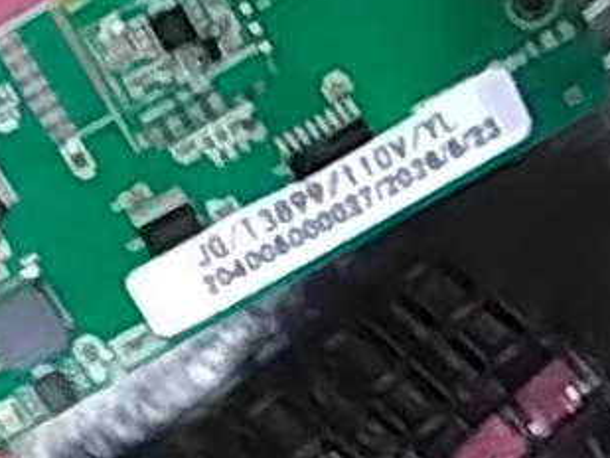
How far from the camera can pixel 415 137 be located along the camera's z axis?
183mm

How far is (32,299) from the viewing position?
0.583 feet

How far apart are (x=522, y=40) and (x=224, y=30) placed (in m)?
0.04

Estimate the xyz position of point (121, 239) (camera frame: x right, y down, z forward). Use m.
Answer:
(-0.020, 0.001, 0.177)

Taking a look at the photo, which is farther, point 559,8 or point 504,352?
point 504,352

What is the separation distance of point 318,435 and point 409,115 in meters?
0.11

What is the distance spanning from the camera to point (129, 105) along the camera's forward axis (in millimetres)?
171

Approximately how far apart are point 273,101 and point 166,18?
0.02m

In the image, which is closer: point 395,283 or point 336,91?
point 336,91

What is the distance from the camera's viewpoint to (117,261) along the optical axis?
178mm

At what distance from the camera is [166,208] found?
0.18m

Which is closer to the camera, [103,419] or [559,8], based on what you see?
[559,8]

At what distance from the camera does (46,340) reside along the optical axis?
0.589 feet

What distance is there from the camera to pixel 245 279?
0.18 metres

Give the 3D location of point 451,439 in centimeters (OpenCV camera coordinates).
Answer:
(2.5, 3.6, 28.1)

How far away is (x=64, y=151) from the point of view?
171mm

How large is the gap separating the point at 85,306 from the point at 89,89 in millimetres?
26

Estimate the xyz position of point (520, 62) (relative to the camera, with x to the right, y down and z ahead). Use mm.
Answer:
(24, -19, 183)

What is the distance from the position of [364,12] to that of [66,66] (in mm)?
33

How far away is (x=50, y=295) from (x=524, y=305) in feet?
0.43

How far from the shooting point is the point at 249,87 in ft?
0.57
